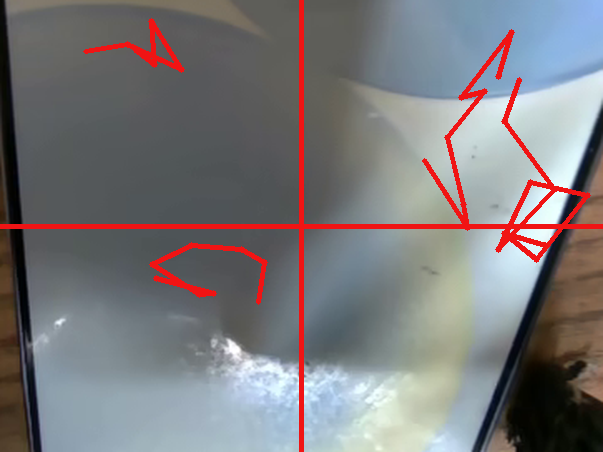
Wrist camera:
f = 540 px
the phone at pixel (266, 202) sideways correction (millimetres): 5 to the right
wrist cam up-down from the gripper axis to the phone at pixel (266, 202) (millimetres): 42 up
